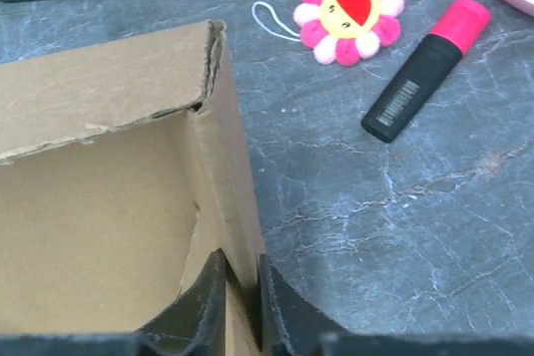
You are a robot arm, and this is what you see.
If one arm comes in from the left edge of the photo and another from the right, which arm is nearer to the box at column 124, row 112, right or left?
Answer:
left
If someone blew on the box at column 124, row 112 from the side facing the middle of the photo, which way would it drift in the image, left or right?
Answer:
left
